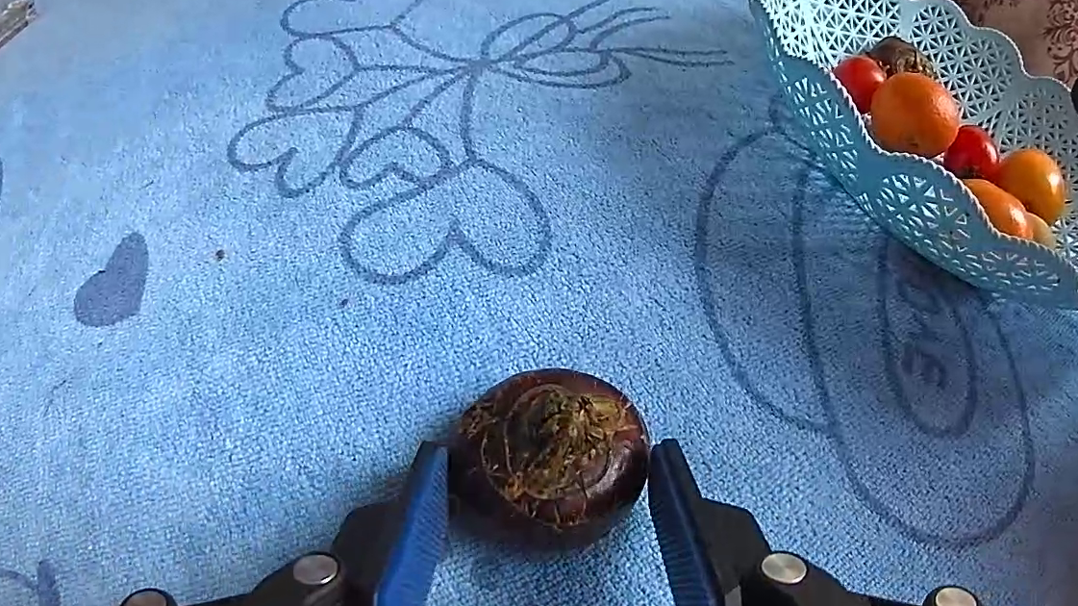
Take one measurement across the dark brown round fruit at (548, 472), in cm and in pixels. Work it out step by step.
Actual span ≈ 3.8 cm
Opposite edges: (546, 546), (551, 369)
Apparent span = √((551 − 546)² + (546 − 369)²) = 177 px
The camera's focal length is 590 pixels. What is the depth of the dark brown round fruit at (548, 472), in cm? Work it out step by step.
Distance from the camera = focal length × actual span / apparent span = 590 × 3.8 / 177 = 12.7 cm
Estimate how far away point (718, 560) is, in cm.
7.8
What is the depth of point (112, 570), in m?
0.104
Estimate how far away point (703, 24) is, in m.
0.268
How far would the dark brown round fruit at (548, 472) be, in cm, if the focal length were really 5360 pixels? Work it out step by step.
Distance from the camera = focal length × actual span / apparent span = 5360 × 3.8 / 177 = 115.1 cm
